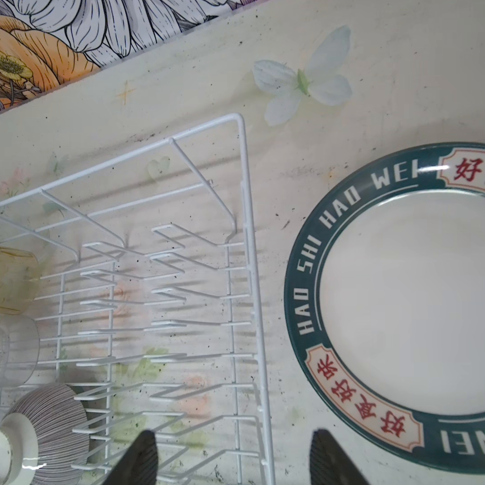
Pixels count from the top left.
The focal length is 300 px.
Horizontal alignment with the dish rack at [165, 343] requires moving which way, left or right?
left
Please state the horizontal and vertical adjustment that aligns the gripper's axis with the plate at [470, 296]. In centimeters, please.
right 17.0 cm, down 2.1 cm
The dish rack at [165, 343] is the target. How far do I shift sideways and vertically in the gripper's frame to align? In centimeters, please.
left 7.1 cm, down 12.6 cm
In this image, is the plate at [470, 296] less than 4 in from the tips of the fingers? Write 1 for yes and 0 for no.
0
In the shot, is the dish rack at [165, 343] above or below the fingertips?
above
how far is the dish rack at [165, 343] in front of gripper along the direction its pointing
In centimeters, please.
20.4 cm
